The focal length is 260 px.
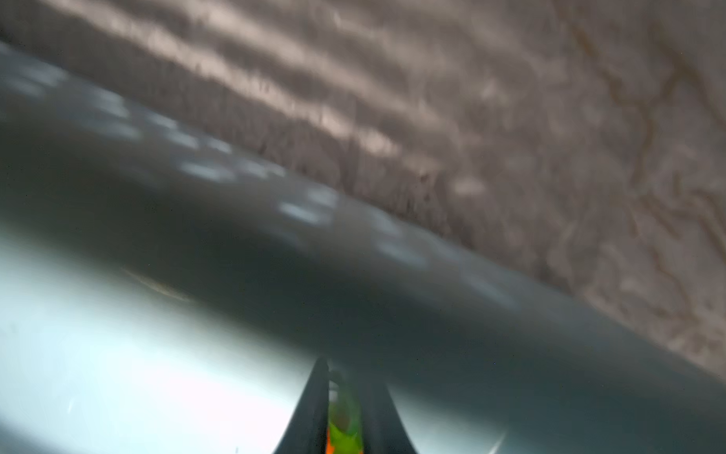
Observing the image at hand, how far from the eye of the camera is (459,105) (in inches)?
3.45

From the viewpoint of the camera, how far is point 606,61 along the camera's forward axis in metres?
0.09

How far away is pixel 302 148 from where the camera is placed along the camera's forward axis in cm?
8.8

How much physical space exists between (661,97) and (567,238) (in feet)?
0.17

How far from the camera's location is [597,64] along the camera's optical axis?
91 millimetres

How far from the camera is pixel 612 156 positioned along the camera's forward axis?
9.5cm

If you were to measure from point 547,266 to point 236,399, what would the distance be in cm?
13.1

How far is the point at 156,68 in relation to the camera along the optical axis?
0.263 ft

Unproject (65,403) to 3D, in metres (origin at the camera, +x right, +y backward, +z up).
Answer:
(-0.126, -0.105, -0.070)

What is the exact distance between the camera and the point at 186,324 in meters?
0.10

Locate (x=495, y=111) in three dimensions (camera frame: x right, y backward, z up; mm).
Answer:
(43, -88, 35)

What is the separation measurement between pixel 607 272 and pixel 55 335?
0.21 meters

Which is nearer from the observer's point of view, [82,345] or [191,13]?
[191,13]

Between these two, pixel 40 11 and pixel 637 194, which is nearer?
pixel 40 11

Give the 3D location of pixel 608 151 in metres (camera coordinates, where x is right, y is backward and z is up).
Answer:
(0.083, -0.094, 0.024)

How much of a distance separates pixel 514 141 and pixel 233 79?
3.70 inches

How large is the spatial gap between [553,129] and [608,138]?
20 mm

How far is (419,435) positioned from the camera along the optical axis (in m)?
0.06

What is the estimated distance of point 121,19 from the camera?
7.7 centimetres

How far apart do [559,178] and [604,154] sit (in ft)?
0.05
